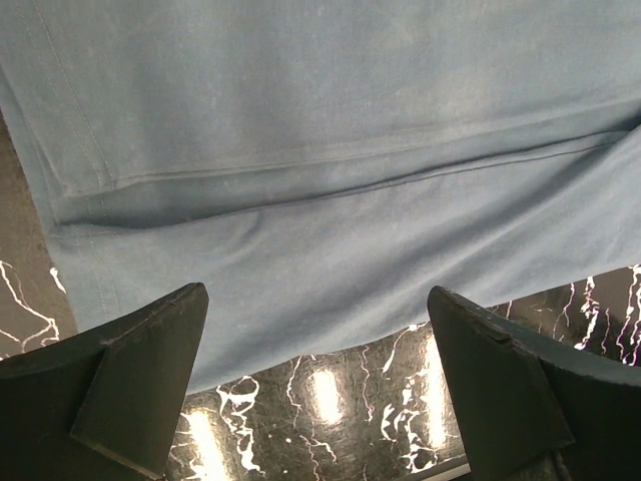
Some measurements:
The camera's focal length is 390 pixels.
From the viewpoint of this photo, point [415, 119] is 0.222 m away.
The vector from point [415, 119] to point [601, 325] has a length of 0.259 m.
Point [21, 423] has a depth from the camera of 0.060 m.
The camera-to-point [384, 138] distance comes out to 0.220 m.
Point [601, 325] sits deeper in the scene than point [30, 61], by 0.167 m.
